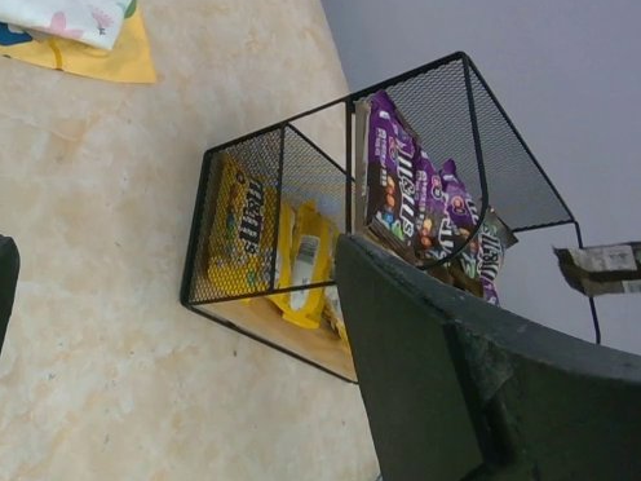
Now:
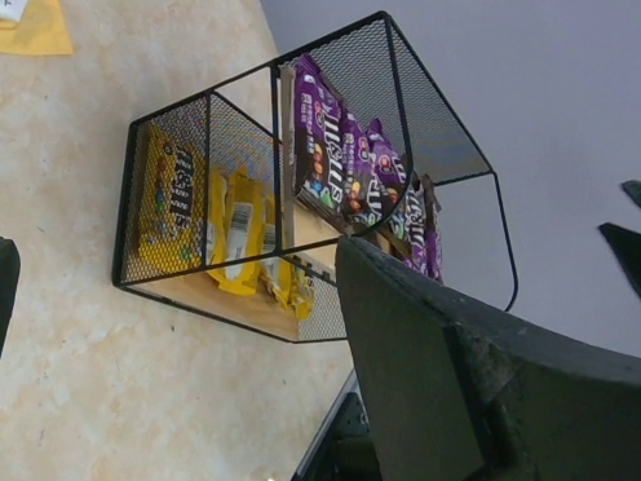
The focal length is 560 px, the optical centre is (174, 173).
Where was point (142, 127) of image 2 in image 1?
[217, 155]
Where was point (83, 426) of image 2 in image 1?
[145, 437]
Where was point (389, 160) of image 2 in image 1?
[462, 202]
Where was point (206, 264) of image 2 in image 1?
[270, 290]
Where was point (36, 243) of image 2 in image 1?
[112, 257]
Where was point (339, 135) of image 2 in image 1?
[412, 171]
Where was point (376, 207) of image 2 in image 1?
[448, 245]
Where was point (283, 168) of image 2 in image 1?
[355, 201]
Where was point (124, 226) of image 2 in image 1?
[195, 249]
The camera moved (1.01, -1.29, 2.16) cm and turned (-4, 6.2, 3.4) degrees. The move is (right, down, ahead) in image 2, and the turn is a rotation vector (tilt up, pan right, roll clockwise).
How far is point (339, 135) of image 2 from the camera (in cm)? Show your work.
Match in image 1: (412, 171)
Lens distortion: small
Corrected for the turn = (412, 171) rotated by (4, -6.2, -3.4) degrees = (342, 121)
Disparity in y = 121 - 135 = -14 px
Pixels from centre = 121 - 173 = -52 px
Depth = (focal length * move down - pixels from centre * move ahead) / disparity = (560 * (-1.29) - (-52) * 2.16) / (-14) = (-722.4 - (-112.32)) / (-14) = -610.08 / (-14) = 43.6 cm
